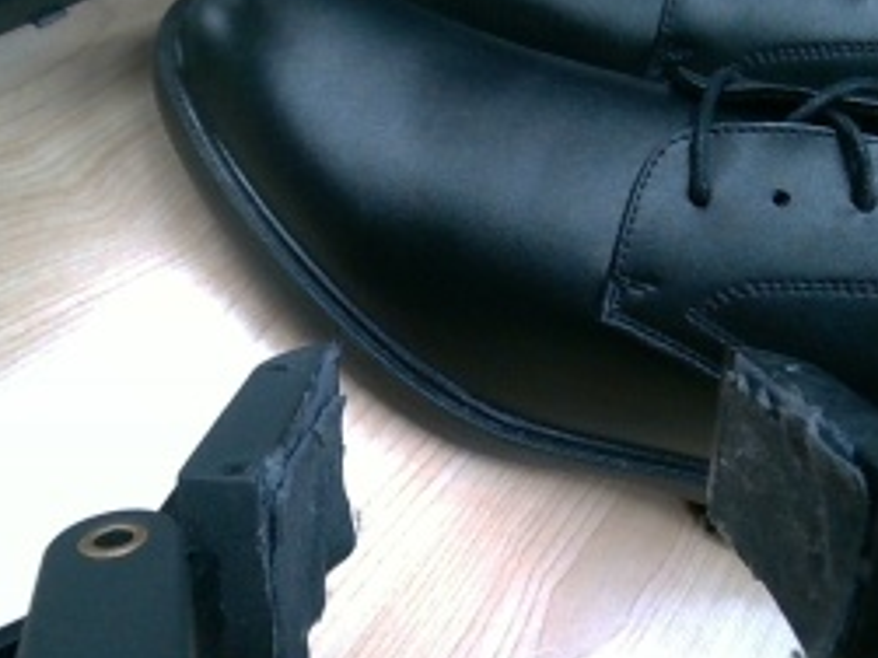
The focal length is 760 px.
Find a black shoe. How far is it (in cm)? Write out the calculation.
Pixel: (554, 225)
Opposite edges: (627, 470), (711, 84)
Span in pixels = sqrt((711 - 627)^2 + (470 - 84)^2) = 395 px
Real span: about 9.7 cm
Depth = focal length * real span / span in pixels = 760 * 9.7 / 395 = 18.7 cm
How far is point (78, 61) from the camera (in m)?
0.216
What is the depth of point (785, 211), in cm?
16.6
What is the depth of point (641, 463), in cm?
20.1
